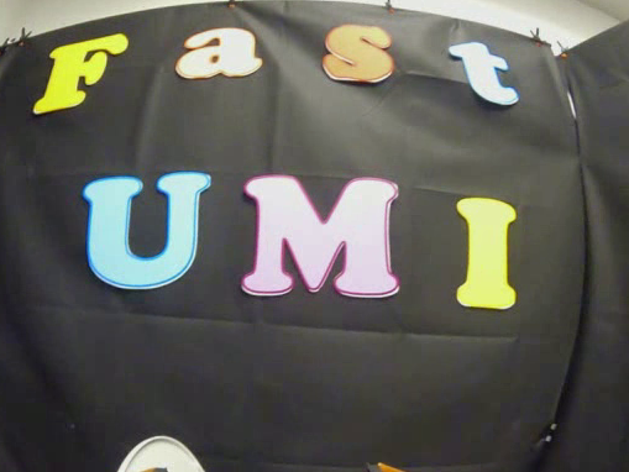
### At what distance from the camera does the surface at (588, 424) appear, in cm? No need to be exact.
77

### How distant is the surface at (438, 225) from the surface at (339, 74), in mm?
531

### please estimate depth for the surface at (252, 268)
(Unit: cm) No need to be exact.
90

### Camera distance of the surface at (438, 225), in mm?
943

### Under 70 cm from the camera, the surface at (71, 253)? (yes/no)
No.

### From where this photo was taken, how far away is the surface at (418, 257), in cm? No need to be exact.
93

